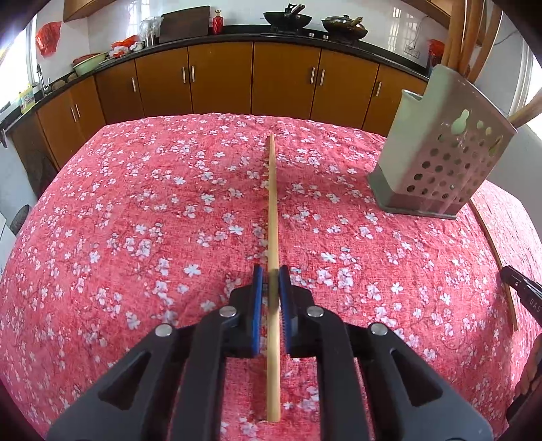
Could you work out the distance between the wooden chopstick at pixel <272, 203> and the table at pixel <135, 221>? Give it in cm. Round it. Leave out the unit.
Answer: 12
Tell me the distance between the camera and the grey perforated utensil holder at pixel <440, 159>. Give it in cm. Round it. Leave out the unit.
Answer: 13
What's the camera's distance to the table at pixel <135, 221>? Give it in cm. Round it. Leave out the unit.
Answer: 15
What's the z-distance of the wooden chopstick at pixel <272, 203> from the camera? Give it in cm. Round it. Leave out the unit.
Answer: 16
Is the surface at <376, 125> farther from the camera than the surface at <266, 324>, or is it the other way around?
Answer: surface at <376, 125>
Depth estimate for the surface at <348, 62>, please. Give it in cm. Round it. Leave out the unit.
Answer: 90
